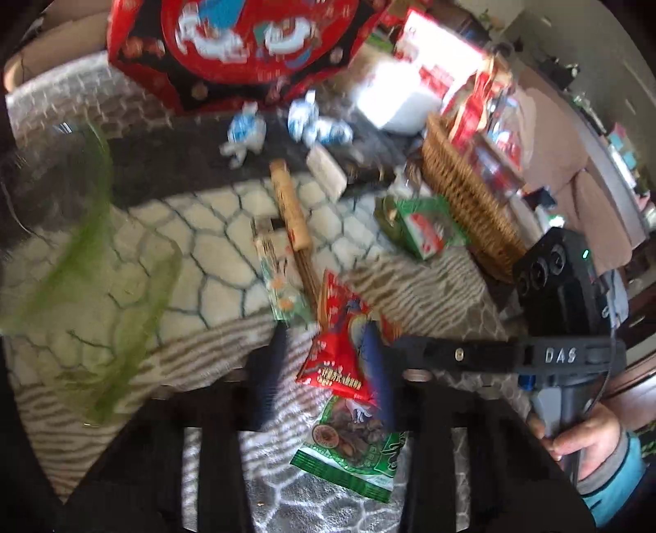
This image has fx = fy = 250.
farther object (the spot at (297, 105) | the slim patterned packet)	spot at (297, 105)
